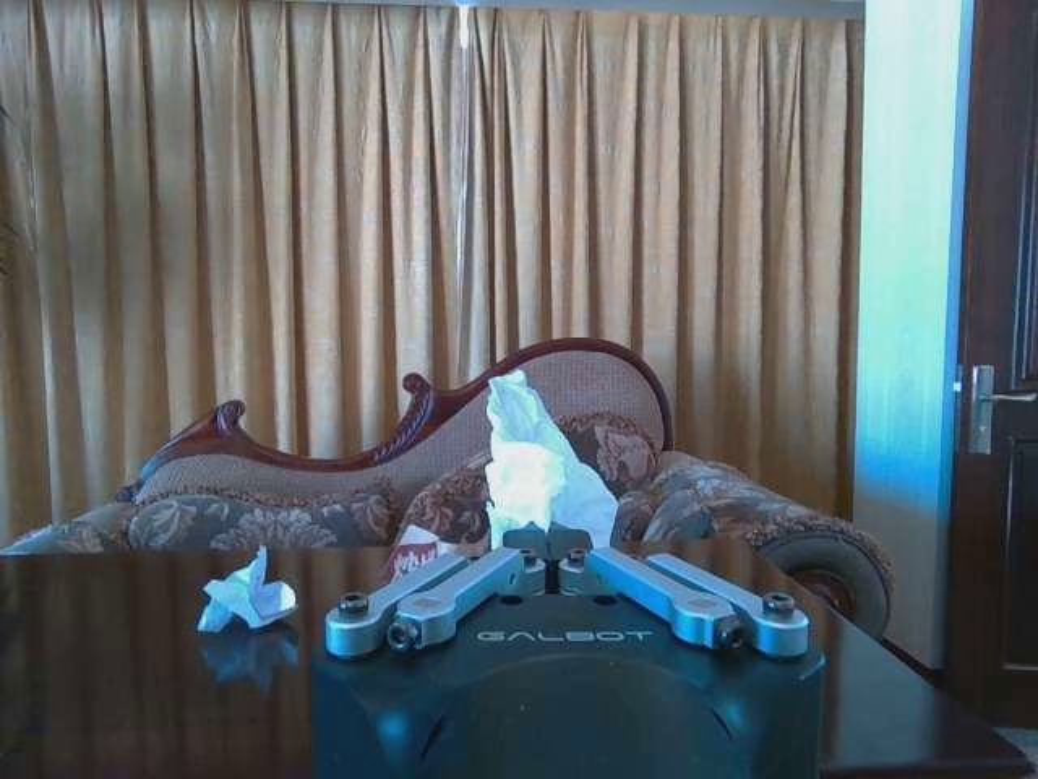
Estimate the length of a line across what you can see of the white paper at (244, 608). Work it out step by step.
Physical size ≈ 5.1 cm
Endpoints: (225, 579), (256, 627)
Size in the image = sqrt((256 - 225)^2 + (627 - 579)^2) = 57 px
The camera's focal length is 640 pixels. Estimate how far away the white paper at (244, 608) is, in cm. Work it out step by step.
Distance from the camera = focal length * physical size / size in the image = 640 * 5.1 / 57 = 57.3 cm
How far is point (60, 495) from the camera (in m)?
2.42
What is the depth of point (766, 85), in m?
2.56
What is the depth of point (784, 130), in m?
2.58
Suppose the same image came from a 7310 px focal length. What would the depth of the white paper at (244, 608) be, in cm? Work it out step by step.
Distance from the camera = focal length * physical size / size in the image = 7310 * 5.1 / 57 = 654.1 cm
